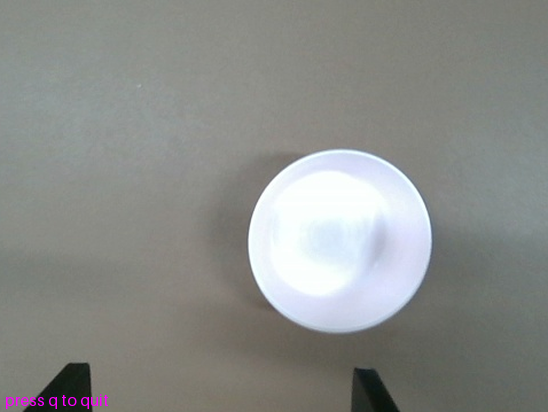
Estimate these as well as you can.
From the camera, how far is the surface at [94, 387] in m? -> 0.330
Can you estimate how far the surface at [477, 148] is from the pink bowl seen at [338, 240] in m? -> 0.120
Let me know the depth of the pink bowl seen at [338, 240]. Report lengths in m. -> 0.330
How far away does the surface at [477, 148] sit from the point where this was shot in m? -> 0.331
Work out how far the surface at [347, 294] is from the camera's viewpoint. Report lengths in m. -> 0.328
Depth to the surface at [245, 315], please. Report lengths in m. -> 0.332
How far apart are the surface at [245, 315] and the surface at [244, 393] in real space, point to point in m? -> 0.062
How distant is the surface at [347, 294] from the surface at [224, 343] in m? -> 0.100
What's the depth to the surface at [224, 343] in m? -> 0.333
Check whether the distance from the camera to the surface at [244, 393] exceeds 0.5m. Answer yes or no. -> No.
